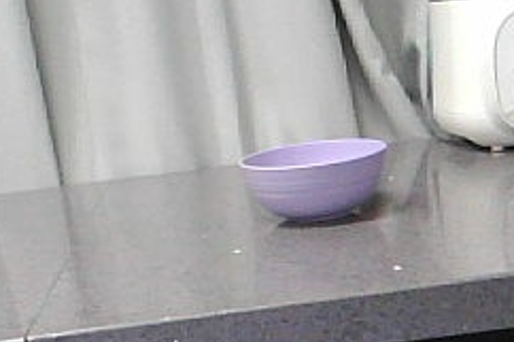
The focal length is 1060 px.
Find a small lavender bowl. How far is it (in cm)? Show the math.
Position in the image: (306, 181)
Opposite edges: (249, 186), (378, 175)
Size in pixels = sqrt((378 - 249)^2 + (186 - 175)^2) = 129 px
Actual size ≈ 11.3 cm
Depth = focal length * actual size / size in pixels = 1060 * 11.3 / 129 = 92.9 cm
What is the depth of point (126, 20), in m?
1.30
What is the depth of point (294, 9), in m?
1.29
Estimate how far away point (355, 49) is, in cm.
131.8
